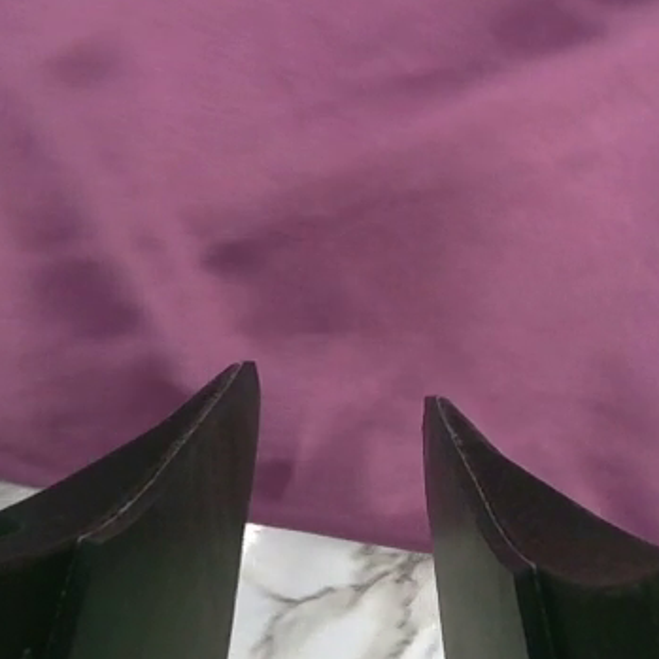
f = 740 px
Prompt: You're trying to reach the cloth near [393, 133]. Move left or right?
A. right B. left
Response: A.

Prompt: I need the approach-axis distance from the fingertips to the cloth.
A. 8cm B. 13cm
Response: A.

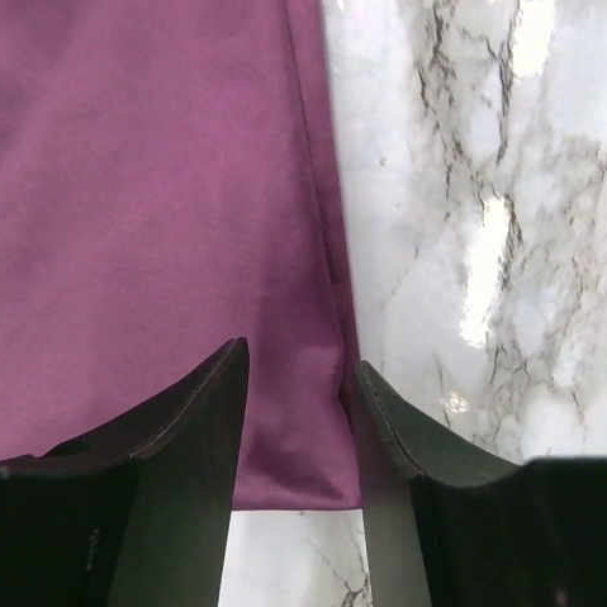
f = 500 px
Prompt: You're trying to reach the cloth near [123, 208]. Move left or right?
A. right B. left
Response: B.

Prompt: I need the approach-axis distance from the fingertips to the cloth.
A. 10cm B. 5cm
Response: B.

